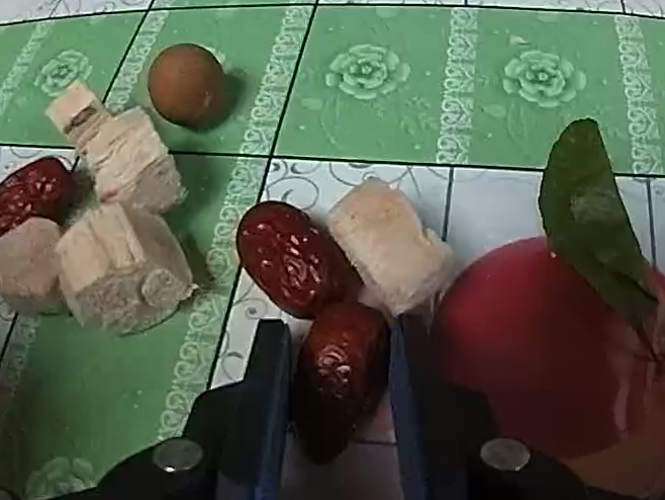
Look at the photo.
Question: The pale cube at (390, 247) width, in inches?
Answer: Approx. 0.7 in.

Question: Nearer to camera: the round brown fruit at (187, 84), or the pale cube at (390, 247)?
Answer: The pale cube.

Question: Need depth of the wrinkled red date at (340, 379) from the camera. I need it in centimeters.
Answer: Approx. 11.0 cm.

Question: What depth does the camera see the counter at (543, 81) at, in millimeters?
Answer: Approx. 156 mm.

